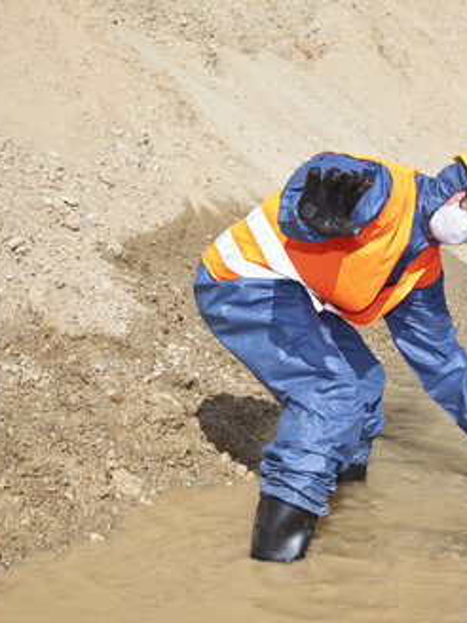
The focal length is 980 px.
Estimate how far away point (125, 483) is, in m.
4.35
